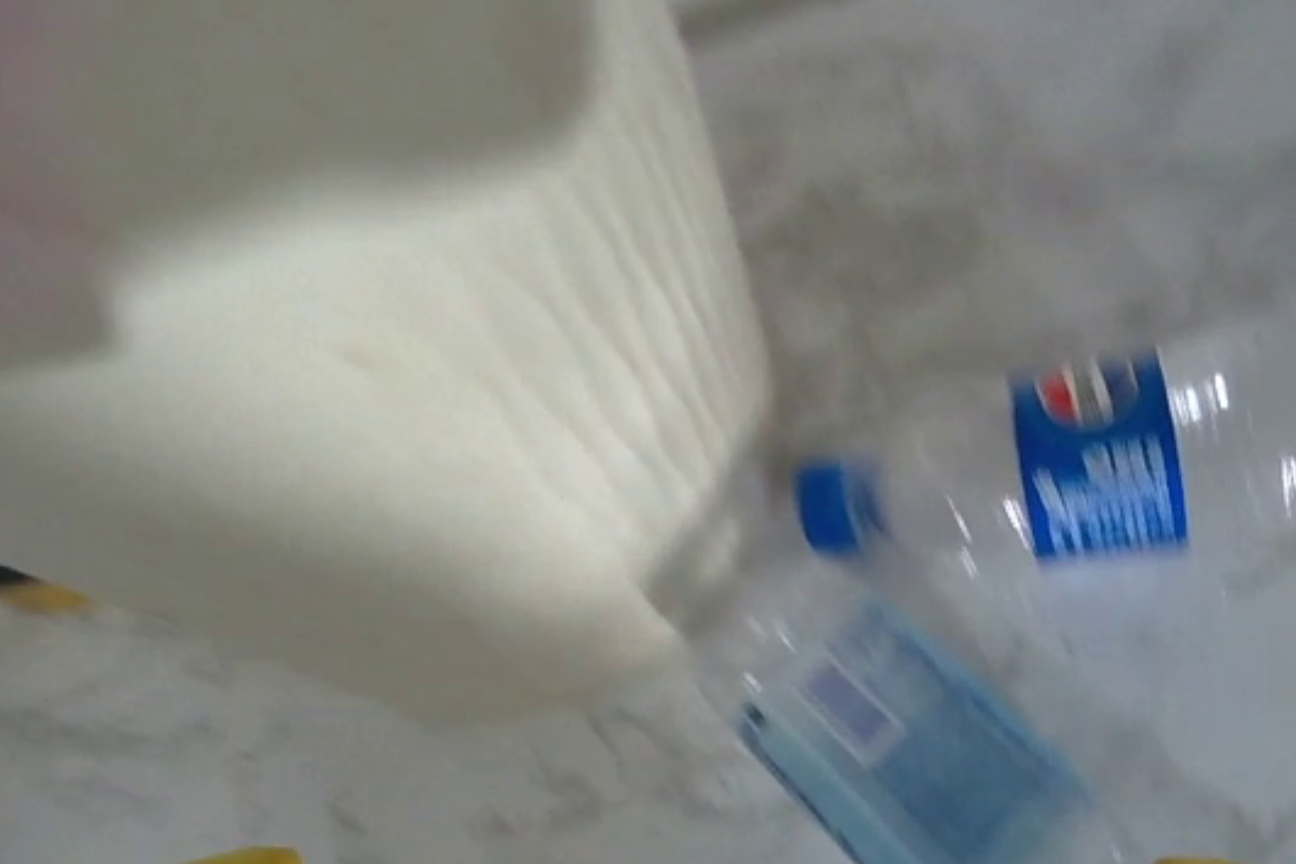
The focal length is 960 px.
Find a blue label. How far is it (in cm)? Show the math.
Location: (1092, 423)
Edge pixels: (1084, 363), (1112, 549)
Apparent span = √((1112 − 1084)² + (549 − 363)²) = 188 px
Physical span ≈ 5.4 cm
Distance = focal length × physical span / apparent span = 960 × 5.4 / 188 = 27.6 cm
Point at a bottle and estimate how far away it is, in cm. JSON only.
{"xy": [955, 801], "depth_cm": 23.3}
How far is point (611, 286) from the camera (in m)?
0.21
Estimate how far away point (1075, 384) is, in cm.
27.3
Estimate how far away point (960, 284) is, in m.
0.37
